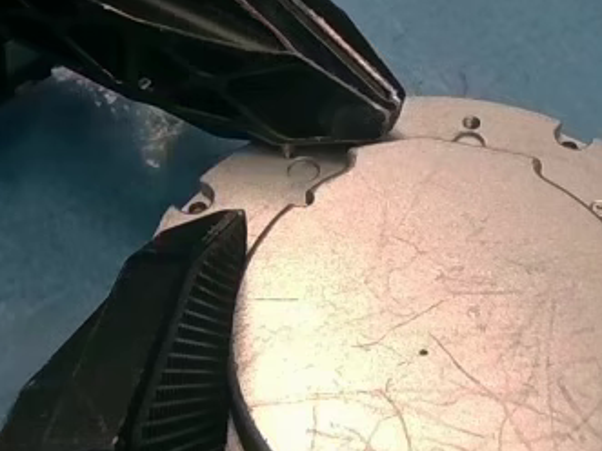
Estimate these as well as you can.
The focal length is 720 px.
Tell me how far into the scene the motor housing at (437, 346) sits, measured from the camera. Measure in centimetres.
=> 9.0 centimetres.
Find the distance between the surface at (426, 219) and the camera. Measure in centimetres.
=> 10.1 centimetres.
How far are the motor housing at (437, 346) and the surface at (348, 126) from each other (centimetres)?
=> 3.9 centimetres.
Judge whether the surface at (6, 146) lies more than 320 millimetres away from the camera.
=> No.
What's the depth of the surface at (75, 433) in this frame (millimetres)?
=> 64 millimetres.
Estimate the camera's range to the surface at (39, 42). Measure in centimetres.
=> 11.8 centimetres.
